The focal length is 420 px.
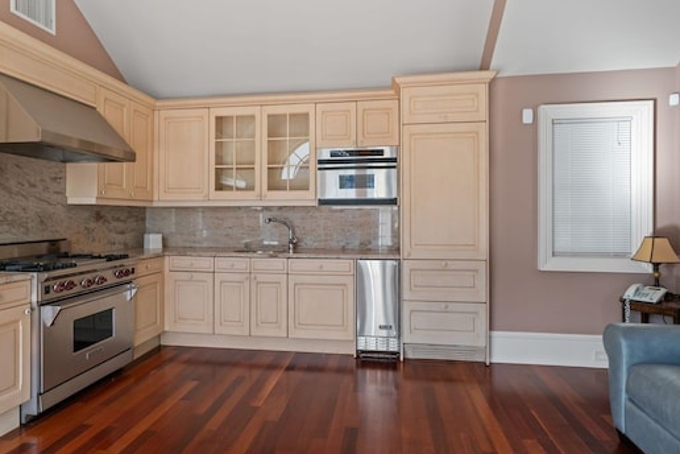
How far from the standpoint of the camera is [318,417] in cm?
259

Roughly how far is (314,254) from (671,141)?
10.1ft

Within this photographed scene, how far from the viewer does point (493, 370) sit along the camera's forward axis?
348cm

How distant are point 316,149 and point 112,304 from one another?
7.02 feet

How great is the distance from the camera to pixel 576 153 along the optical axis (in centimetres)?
356

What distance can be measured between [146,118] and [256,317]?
2198mm

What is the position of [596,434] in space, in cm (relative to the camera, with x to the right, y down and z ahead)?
(145, 117, 246)

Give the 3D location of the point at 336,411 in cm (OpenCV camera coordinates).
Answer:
(-2, 115, 268)

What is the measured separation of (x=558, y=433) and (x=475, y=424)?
45 cm

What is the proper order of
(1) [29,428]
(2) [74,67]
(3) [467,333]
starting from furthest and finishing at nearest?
(3) [467,333]
(2) [74,67]
(1) [29,428]

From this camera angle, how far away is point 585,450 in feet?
7.52

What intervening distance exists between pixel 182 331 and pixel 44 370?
1436mm

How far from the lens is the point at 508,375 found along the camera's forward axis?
11.0ft

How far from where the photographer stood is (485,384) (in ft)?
10.4

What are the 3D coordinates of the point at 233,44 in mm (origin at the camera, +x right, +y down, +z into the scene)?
(-967, -1662, 3731)

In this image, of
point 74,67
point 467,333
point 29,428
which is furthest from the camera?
point 467,333

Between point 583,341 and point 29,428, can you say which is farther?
point 583,341

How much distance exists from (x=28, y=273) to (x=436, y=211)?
293 cm

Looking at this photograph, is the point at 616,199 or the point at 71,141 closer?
the point at 71,141

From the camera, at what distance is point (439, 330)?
362cm

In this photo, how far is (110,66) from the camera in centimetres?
391

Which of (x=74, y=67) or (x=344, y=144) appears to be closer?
(x=74, y=67)

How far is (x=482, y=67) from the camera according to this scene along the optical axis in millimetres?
3694
